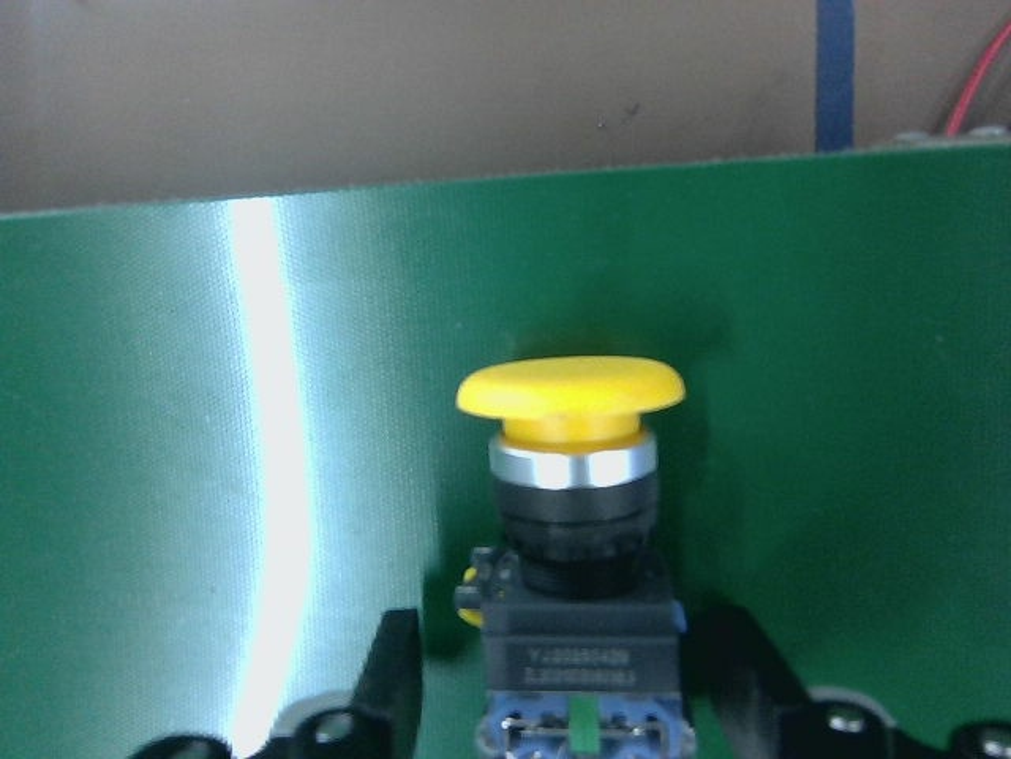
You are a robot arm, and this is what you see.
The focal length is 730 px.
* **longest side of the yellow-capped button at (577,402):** 4 cm
